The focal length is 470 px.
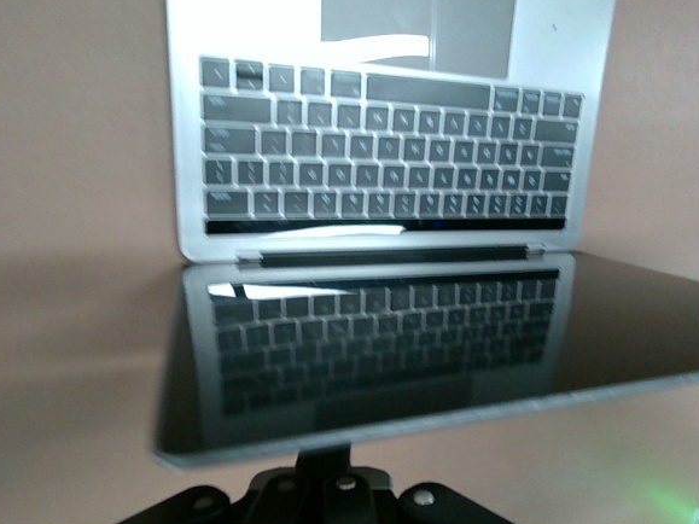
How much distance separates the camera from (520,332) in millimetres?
186

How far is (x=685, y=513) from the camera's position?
530 mm

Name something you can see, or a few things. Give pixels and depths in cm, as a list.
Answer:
- laptop [379, 170]: 31.4 cm

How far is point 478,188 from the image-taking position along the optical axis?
0.339 m

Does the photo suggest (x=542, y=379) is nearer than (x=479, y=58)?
Yes

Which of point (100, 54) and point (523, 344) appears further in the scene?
point (100, 54)

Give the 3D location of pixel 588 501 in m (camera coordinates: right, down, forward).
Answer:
(0.249, 0.249, 0.473)

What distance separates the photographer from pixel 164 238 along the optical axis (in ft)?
0.949

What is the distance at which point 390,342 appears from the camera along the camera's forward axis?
0.174 meters

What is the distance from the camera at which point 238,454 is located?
10.4 centimetres

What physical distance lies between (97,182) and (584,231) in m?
0.360

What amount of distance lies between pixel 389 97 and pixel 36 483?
0.337m

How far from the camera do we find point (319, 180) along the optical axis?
0.996ft

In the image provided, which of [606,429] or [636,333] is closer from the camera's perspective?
[636,333]

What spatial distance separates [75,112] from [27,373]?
15.8 cm

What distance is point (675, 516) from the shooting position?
0.526 m

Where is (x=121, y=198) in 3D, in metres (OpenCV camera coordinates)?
(-0.134, -0.037, 0.277)

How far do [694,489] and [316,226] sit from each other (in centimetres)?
55.3
